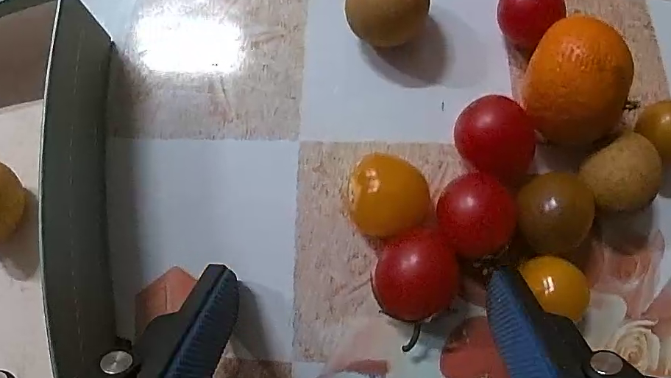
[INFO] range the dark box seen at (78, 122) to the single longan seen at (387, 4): 96 mm
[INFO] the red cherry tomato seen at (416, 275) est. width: 23 mm
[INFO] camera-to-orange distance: 106 mm
